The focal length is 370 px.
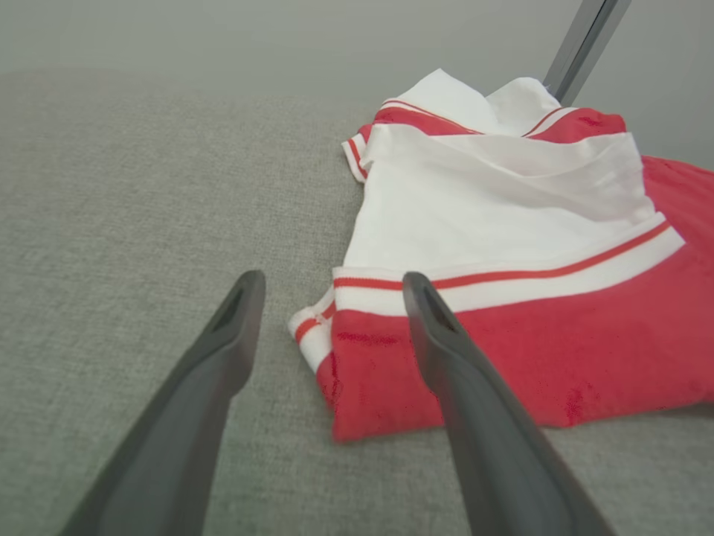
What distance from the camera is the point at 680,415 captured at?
13.3cm

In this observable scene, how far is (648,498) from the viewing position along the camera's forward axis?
0.111 m

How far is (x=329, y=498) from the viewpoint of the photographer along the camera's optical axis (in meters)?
0.099

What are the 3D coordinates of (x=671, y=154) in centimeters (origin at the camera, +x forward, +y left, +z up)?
(63.0, -54.9, 19.8)

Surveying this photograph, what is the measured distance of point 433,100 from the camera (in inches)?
11.35

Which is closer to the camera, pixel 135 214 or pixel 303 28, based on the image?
pixel 135 214

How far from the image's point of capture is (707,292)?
173mm

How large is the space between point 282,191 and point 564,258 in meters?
0.141

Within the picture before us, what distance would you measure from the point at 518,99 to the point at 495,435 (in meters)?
0.308

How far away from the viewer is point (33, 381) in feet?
0.351

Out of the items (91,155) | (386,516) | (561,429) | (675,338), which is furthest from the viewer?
(91,155)

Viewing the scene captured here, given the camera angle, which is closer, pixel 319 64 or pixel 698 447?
pixel 698 447

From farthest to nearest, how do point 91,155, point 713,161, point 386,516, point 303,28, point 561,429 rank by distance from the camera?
point 713,161
point 303,28
point 91,155
point 561,429
point 386,516

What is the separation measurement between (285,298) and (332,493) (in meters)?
0.067

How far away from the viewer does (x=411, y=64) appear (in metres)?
0.553

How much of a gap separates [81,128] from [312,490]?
0.801ft

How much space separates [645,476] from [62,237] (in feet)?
0.757

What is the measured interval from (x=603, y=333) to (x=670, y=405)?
3.2 centimetres

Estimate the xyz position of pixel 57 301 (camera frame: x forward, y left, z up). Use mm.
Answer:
(127, 108, -12)

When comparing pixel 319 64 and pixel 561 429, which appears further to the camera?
pixel 319 64

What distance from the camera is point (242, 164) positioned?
0.670 feet

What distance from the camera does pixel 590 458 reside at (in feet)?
0.383

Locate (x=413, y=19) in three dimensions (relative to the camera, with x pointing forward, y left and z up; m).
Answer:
(0.509, -0.081, 0.355)
